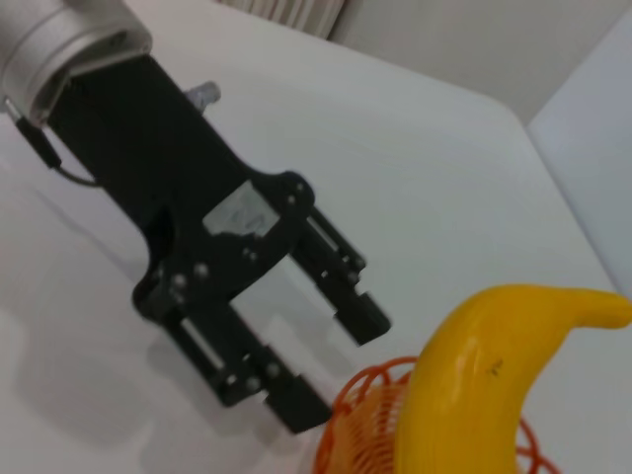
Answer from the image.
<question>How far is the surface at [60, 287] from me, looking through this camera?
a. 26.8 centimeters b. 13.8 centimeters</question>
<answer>a.</answer>
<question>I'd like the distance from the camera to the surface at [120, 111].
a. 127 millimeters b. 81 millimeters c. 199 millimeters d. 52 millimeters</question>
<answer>c.</answer>
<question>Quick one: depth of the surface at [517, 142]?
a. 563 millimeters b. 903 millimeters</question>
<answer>a.</answer>
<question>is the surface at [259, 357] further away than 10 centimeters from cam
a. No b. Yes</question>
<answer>b.</answer>
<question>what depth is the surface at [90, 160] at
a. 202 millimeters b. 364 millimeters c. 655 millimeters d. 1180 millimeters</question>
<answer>a.</answer>
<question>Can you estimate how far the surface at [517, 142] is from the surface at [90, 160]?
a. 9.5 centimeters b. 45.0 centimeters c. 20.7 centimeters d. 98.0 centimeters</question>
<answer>b.</answer>
